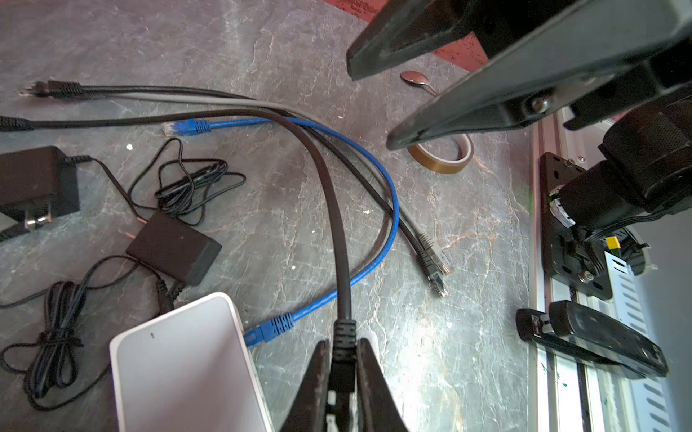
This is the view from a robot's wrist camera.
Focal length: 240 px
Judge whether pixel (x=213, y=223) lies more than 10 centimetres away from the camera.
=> Yes
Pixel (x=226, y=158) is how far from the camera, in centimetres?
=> Approx. 26.1 centimetres
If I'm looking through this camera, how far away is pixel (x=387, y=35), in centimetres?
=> Approx. 9.1 centimetres
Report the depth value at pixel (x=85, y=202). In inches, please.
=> Approx. 8.3 inches
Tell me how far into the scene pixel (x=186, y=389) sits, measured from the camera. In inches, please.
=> Approx. 5.7 inches
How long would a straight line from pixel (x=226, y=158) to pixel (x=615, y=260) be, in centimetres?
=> Approx. 46.6 centimetres
